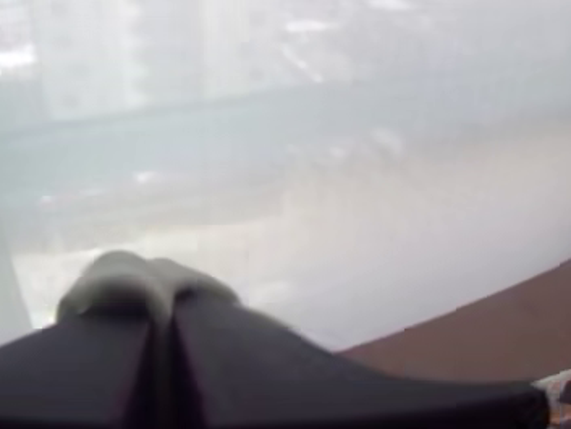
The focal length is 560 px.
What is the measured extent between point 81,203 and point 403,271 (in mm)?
579

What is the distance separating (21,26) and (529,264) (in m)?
1.083

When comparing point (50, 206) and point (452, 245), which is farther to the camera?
point (452, 245)

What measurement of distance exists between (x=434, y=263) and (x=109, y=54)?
2.268 ft

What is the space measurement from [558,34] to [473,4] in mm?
221

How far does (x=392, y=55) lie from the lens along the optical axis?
2.403 feet

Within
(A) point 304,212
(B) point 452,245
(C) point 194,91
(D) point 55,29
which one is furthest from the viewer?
(B) point 452,245

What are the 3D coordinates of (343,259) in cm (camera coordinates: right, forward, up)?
(9.7, 91.2, -7.4)

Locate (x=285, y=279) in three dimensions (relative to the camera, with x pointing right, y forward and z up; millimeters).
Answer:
(2, 887, -103)

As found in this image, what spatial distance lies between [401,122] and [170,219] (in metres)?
0.362

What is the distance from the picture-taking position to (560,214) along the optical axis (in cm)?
110.1

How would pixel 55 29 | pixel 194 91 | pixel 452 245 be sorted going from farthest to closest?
pixel 452 245 → pixel 194 91 → pixel 55 29

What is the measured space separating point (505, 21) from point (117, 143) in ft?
1.973

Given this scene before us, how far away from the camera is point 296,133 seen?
741mm

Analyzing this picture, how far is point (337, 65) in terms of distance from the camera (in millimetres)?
707

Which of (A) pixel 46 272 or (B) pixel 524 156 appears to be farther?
(B) pixel 524 156

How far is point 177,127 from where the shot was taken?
66.4cm

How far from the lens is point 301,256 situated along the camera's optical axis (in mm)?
873

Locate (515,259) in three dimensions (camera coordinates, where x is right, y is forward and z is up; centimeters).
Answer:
(49.2, 111.5, -10.3)

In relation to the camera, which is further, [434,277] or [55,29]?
[434,277]

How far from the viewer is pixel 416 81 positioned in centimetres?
77.4

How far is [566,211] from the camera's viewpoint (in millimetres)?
1107

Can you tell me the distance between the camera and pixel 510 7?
77.0 cm
